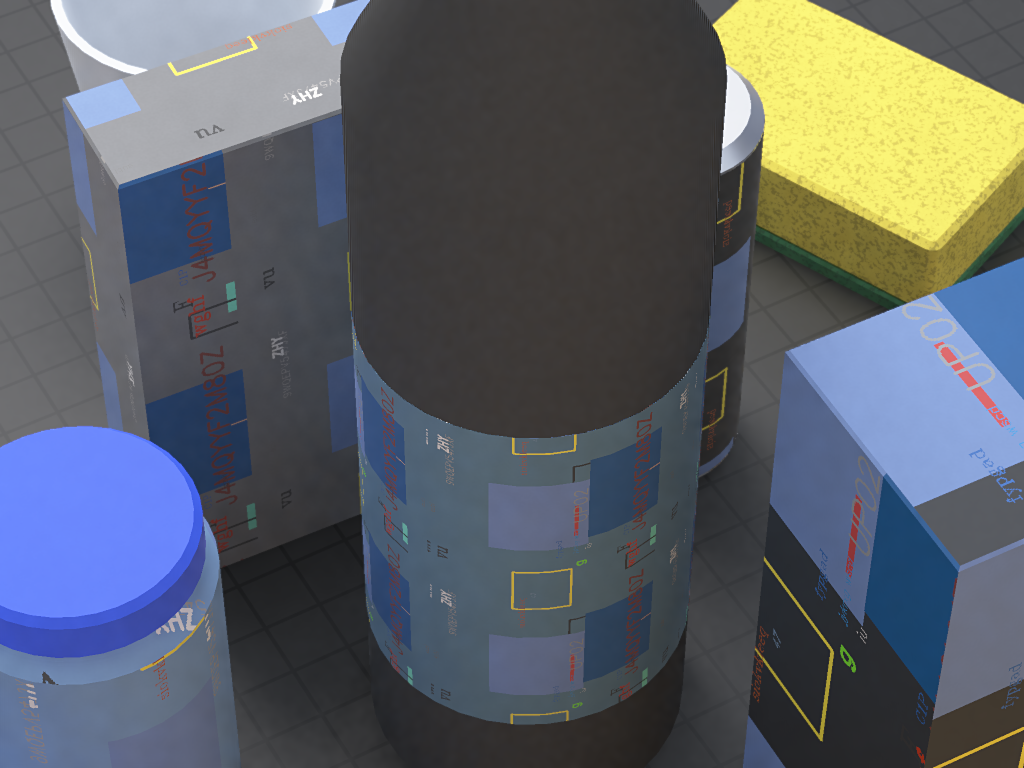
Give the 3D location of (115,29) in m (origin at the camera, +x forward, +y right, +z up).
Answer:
(0.983, -0.125, 0.112)

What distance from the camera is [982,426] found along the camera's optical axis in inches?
27.49

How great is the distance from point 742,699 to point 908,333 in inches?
7.49

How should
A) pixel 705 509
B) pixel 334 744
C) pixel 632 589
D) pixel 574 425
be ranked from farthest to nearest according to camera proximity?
pixel 705 509 > pixel 334 744 > pixel 632 589 > pixel 574 425

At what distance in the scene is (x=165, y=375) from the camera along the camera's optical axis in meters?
0.837

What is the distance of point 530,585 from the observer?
77.8 centimetres

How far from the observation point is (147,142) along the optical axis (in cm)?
79.2

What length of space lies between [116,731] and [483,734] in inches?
4.47

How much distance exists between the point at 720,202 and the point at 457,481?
0.436 feet

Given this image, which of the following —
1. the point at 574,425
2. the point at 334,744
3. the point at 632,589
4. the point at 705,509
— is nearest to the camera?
the point at 574,425

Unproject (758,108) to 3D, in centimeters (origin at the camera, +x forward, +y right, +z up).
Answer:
(84.6, 6.7, 7.5)

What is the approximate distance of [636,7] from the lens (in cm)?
67.3

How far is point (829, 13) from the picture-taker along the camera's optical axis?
40.02 inches

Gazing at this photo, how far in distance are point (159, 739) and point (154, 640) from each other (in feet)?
0.112

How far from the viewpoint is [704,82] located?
0.694 m

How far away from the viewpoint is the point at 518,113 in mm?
671

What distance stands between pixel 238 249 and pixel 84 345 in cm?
16.3

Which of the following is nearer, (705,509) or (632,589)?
(632,589)

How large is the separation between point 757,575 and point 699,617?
0.023m

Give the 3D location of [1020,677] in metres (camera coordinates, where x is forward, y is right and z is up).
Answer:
(0.718, 0.117, -0.068)

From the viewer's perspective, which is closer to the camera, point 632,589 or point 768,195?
point 632,589

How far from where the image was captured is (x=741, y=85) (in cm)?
84.9

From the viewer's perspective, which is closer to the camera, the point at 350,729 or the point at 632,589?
the point at 632,589
